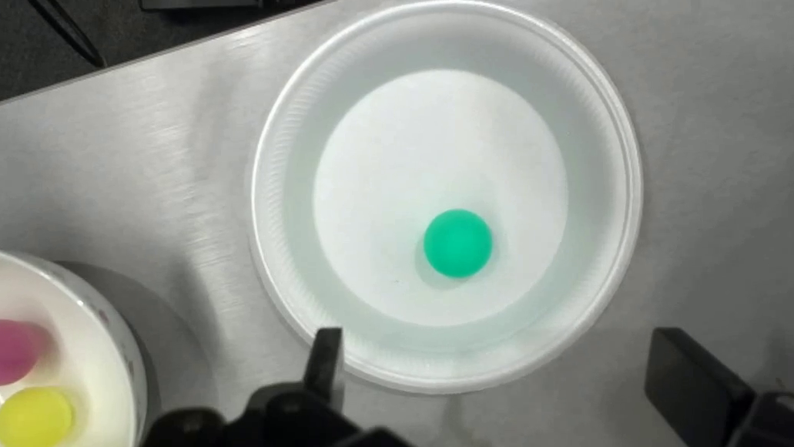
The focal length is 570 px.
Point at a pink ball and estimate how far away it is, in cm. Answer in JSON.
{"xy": [2, 347], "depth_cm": 33.0}
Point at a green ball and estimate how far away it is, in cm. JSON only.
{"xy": [458, 244], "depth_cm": 31.3}
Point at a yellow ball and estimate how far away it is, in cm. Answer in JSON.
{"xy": [33, 421], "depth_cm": 33.8}
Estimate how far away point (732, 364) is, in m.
0.357
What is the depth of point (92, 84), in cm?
34.0
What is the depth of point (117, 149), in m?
0.346
